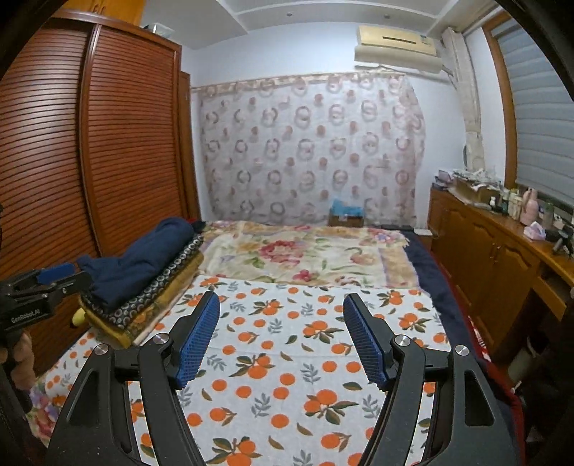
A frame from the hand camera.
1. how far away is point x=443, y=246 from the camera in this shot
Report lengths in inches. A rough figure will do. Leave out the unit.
62
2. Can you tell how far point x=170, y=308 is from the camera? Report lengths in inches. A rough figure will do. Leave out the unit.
16
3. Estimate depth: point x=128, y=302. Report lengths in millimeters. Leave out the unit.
321
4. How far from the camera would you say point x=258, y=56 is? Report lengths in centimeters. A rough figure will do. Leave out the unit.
167
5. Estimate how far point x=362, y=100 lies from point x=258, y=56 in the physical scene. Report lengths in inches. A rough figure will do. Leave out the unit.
45
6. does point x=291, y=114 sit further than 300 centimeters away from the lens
No.
